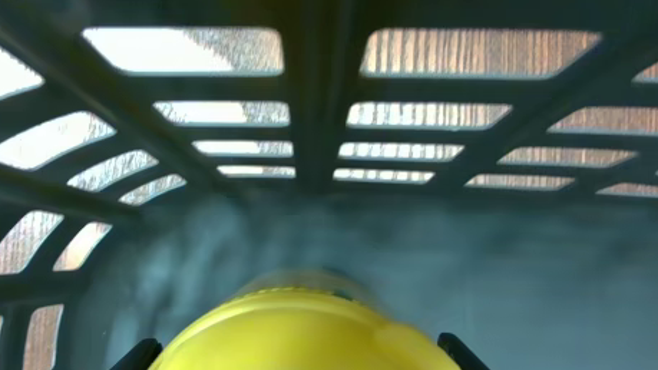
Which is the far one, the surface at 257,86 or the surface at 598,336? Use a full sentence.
Ranking the surface at 257,86 and the surface at 598,336 by depth, the farther comes out as the surface at 598,336.

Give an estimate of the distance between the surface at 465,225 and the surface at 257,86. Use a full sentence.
A string stretched from the surface at 465,225 to the surface at 257,86 would measure 100mm.

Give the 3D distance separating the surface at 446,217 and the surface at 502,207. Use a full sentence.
distance from the surface at 446,217 to the surface at 502,207 is roughly 17mm

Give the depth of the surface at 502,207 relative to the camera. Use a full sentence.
The z-distance from the camera to the surface at 502,207 is 148mm.

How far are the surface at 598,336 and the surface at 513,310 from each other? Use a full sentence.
Measured in 3D, the distance from the surface at 598,336 to the surface at 513,310 is 27mm.

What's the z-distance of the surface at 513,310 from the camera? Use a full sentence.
Looking through the camera, the surface at 513,310 is about 149mm away.

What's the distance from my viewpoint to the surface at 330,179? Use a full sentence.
In this image, the depth of the surface at 330,179 is roughly 130mm.

